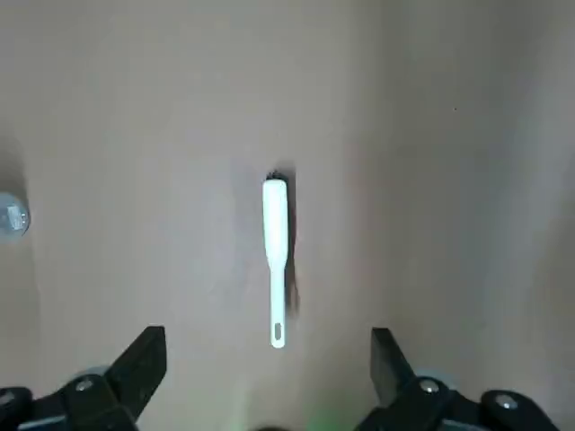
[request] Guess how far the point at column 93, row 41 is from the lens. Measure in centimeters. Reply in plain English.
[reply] From the lens, the point at column 93, row 41 is about 57.6cm away.
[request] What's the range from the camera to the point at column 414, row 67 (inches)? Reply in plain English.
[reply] The point at column 414, row 67 lies at roughly 22.2in from the camera.
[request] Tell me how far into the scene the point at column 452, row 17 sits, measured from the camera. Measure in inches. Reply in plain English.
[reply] The camera is separated from the point at column 452, row 17 by 21.6in.
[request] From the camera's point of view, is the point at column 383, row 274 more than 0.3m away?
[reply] yes
